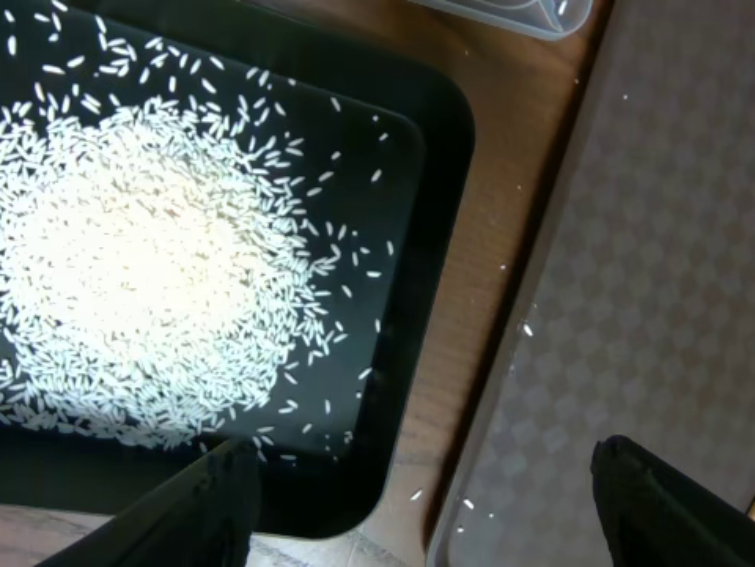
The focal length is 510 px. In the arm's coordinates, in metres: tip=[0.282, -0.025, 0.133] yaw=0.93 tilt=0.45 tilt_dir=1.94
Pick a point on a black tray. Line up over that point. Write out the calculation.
Black tray: pixel (11, 465)
Where the gripper would land: (343, 334)
Offset right in the picture ≈ -0.130 m
Offset up in the picture ≈ -0.045 m
Picture right, in the arm's axes = (cos(yaw), sin(yaw)) = (cos(0.93), sin(0.93)) = (0.598, 0.802)
Picture up, in the arm's axes = (-sin(yaw), cos(yaw)) = (-0.802, 0.598)
Move = offset right · picture right + offset up · picture up = -0.130 · (0.598, 0.802) + (-0.045) · (-0.802, 0.598) = (-0.042, -0.131) m
Target = tip + move = (0.282, -0.025) + (-0.042, -0.131) = (0.240, -0.156) m
Length of the move = √((-0.042)² + (-0.131)²) = 0.138 m
Already lined up (within 0.02 m)? 0.138 ≥ 0.02, so no
